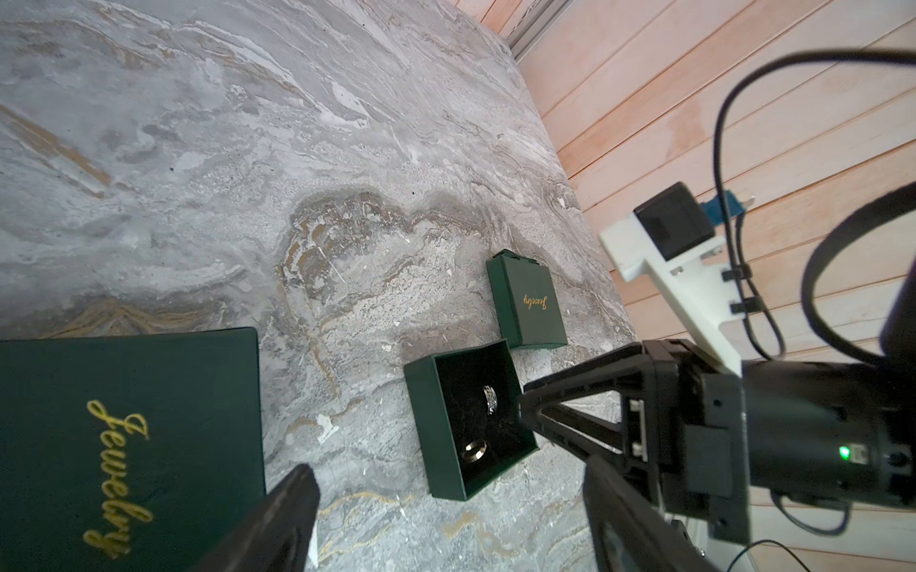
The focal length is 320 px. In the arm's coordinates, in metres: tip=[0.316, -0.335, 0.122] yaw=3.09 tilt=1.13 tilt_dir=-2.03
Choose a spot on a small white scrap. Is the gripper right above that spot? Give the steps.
Small white scrap: pixel (329, 427)
Where the gripper would land: (319, 478)
Gap right in the image ~ 0.001 m
Gap up in the image ~ 0.023 m
Image right, in the arm's axes = (cos(yaw), sin(yaw)) = (cos(3.09), sin(3.09)) = (-0.999, 0.052)
Image up, in the arm's axes = (-sin(yaw), cos(yaw)) = (-0.052, -0.999)
Move = gap right * image right + gap up * image up = 0.001 * (-0.999, 0.052) + 0.023 * (-0.052, -0.999) = (-0.002, -0.023) m
New position = tip + move = (0.316, -0.335) + (-0.002, -0.023) = (0.314, -0.358) m
Length of the move = sqrt((-0.002)**2 + (-0.023)**2) = 0.023 m
Lined up (within 0.02 m)? 0.023 >= 0.02, so no
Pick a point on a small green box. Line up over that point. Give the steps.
Small green box: pixel (529, 316)
Where the gripper would land: (319, 478)
Gap right in the image ~ 0.167 m
Gap up in the image ~ 0.127 m
Image right, in the arm's axes = (cos(yaw), sin(yaw)) = (cos(3.09), sin(3.09)) = (-0.999, 0.052)
Image up, in the arm's axes = (-sin(yaw), cos(yaw)) = (-0.052, -0.999)
Move = gap right * image right + gap up * image up = 0.167 * (-0.999, 0.052) + 0.127 * (-0.052, -0.999) = (-0.173, -0.118) m
New position = tip + move = (0.316, -0.335) + (-0.173, -0.118) = (0.143, -0.453) m
Length of the move = sqrt((-0.173)**2 + (-0.118)**2) = 0.209 m
Lined up before moving (within 0.02 m)? 0.209 >= 0.02, so no
